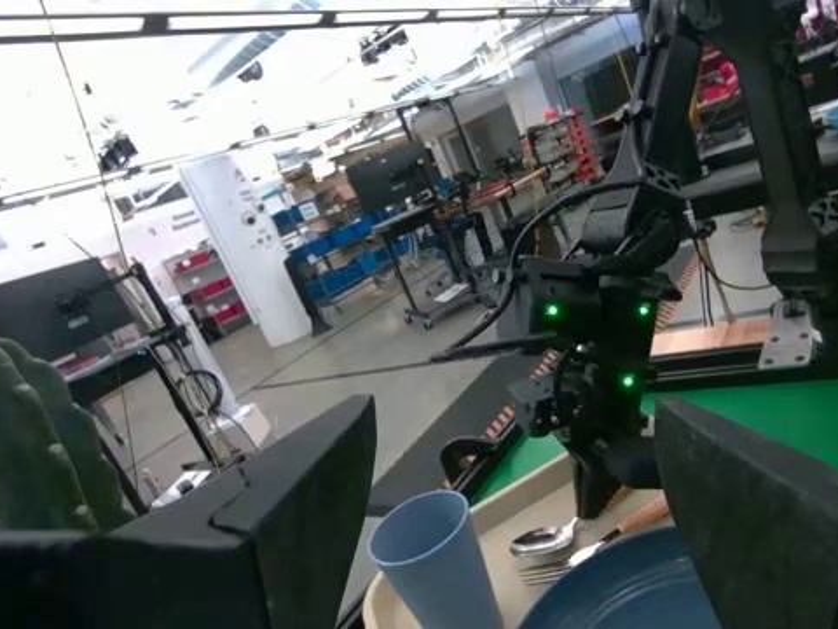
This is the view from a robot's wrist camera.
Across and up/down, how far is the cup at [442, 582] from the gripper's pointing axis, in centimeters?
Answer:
2.7 left / 27.9 down
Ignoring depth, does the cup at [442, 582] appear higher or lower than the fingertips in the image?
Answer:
lower
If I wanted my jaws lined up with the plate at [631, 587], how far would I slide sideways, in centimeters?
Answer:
12.6 right
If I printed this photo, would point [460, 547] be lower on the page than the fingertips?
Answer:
yes
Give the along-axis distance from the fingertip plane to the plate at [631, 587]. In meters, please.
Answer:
0.264
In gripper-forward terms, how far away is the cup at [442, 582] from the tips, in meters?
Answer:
0.239
